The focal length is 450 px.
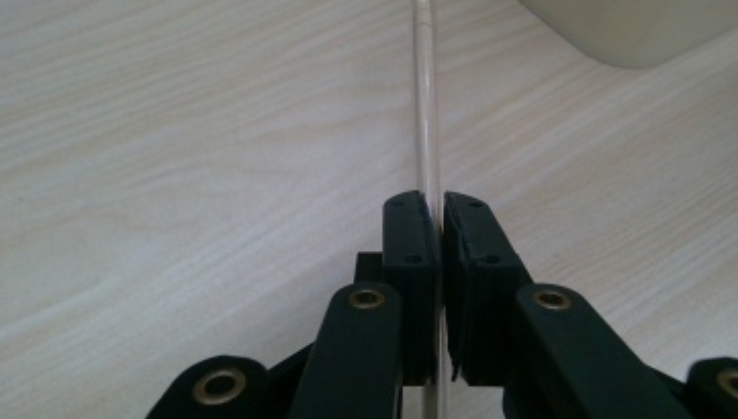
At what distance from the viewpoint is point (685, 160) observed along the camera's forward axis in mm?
159

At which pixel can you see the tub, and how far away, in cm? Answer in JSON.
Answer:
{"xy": [638, 13], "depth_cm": 16.0}

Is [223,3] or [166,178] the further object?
[223,3]

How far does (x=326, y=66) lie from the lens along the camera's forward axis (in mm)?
187

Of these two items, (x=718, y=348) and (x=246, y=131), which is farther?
(x=246, y=131)

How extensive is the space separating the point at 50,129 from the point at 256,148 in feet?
0.263

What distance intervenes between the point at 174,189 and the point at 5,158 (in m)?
0.066

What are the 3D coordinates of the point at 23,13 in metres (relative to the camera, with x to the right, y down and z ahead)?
(-0.155, -0.089, 0.208)

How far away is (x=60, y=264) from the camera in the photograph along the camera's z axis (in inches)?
5.80

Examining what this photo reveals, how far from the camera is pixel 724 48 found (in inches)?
7.37

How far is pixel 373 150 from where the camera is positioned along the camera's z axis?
6.51 inches

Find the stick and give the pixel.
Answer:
[428,117]

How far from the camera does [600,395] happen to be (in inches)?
2.05

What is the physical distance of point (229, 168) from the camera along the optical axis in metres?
0.163

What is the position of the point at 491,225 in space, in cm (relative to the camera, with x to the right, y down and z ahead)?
(2.6, 0.3, 9.1)

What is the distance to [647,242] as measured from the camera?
144mm

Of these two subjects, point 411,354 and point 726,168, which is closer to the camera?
point 411,354

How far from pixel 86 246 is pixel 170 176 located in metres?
0.034

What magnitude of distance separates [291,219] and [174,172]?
1.88 inches
